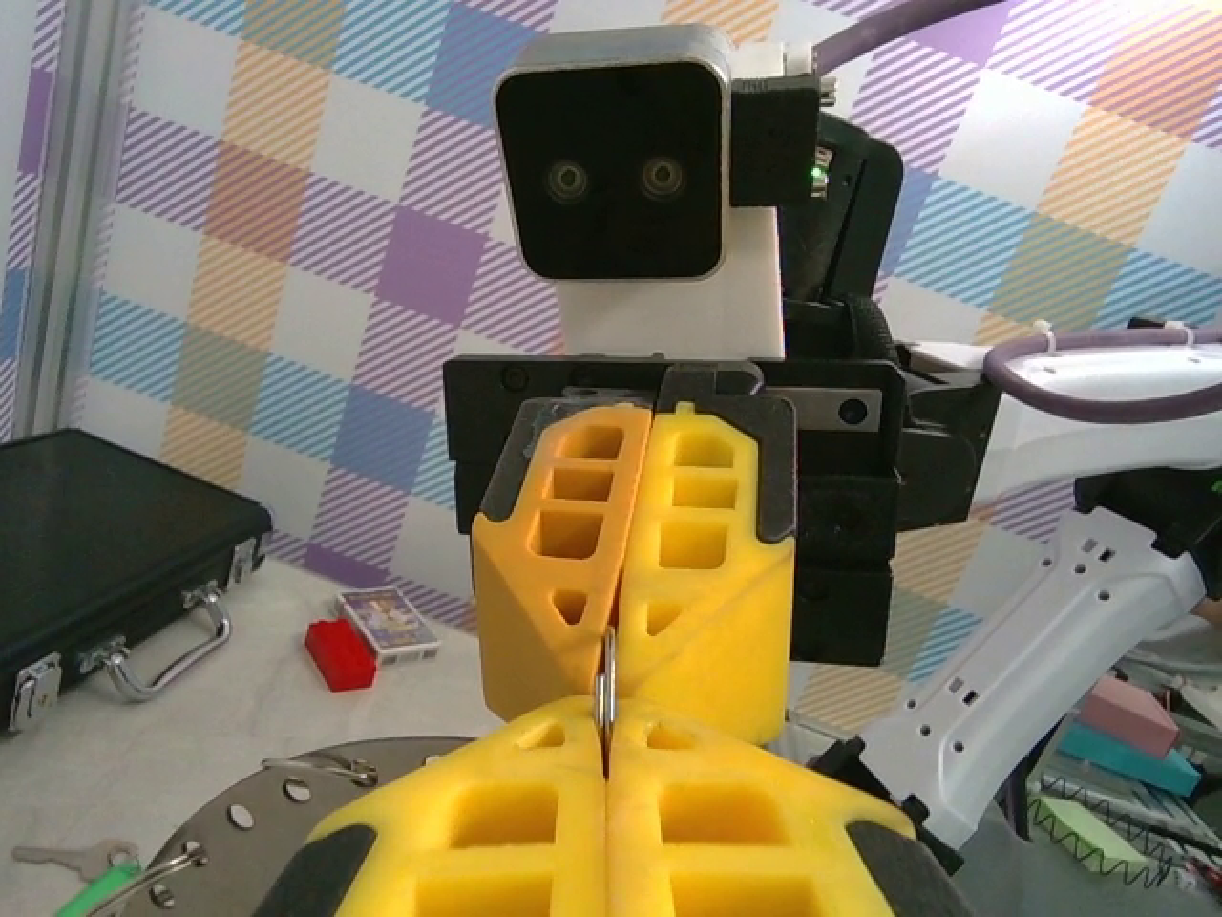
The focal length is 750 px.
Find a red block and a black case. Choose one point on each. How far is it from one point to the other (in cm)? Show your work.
Red block: pixel (346, 663), depth ≈ 56.4 cm
Black case: pixel (111, 533), depth ≈ 52.8 cm
Gap in the image plane ≈ 18.6 cm
Depth gap = 56.4 - 52.8 = 3.6 cm
Total distance = √(gap in the image plane² + depth gap²) = √(18.6² + 3.6²) = 18.9 cm
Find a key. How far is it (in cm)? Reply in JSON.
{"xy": [90, 860], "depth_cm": 37.5}
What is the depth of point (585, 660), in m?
0.095
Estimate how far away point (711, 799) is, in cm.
7.2
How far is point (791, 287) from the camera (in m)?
0.218
